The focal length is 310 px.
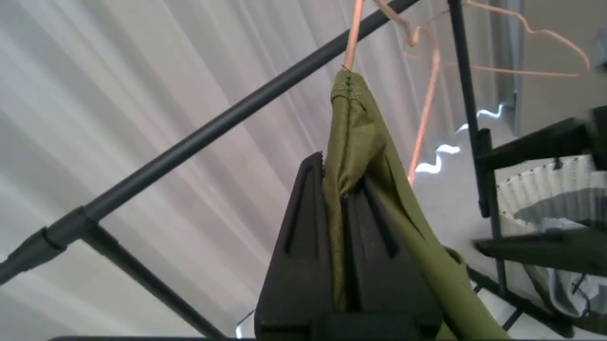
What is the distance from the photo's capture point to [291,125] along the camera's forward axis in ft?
4.162

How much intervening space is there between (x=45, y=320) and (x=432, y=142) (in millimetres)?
1838

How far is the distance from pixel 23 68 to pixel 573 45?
1.945 meters

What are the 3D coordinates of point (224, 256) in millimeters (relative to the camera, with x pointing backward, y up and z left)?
(-1307, -357, 326)

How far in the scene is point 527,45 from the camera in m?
1.428

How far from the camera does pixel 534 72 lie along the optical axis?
4.777 feet

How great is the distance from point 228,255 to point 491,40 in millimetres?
1766

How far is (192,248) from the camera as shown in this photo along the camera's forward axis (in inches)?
48.15

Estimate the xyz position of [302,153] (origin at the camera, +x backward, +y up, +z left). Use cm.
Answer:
(-132.3, 7.8, -0.4)

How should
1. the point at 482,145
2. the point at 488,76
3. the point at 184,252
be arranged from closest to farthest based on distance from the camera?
the point at 482,145 < the point at 184,252 < the point at 488,76

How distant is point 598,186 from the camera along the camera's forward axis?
0.932 m

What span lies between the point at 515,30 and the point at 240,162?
1424 millimetres

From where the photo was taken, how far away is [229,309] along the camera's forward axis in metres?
1.413

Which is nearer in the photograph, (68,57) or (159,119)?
(68,57)

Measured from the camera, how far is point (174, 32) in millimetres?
925

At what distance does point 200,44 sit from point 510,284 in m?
1.358

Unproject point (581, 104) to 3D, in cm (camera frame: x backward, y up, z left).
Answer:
(-136.6, 30.4, -125.8)

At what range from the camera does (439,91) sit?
1609 mm

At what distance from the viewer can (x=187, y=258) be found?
122.6 cm

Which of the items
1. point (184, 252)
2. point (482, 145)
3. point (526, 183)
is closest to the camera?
point (482, 145)

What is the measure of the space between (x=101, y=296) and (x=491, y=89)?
217.4cm

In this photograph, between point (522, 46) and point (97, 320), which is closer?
point (97, 320)

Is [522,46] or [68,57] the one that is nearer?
[68,57]
